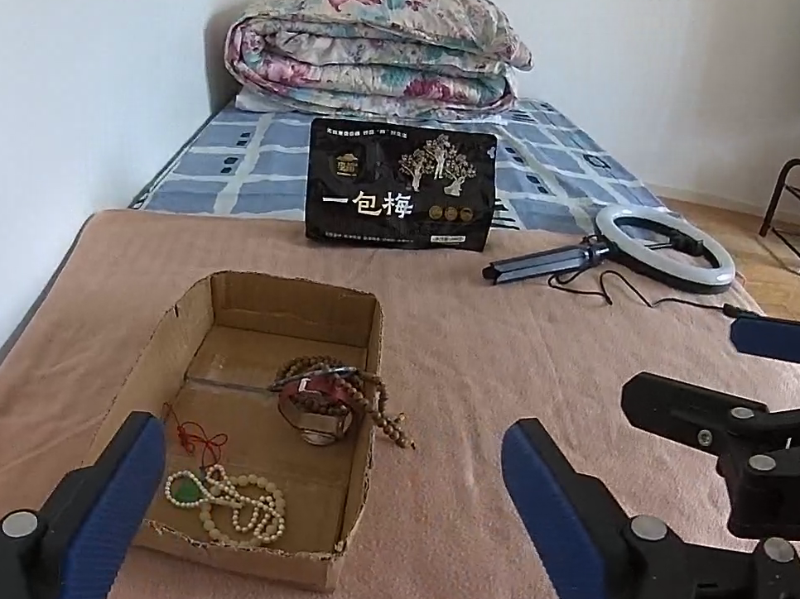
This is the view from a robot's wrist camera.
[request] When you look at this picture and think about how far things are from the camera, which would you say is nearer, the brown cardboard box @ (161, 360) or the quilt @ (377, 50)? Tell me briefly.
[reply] Going with the brown cardboard box.
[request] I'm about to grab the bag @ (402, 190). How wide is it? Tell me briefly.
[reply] Probably around 15.0 cm.
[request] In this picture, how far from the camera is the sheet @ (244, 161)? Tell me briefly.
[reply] Looks like 92.5 cm.
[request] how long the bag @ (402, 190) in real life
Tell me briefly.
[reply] 23.7 cm end to end.
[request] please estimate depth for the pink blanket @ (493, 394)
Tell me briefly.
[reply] Close to 43.7 cm.
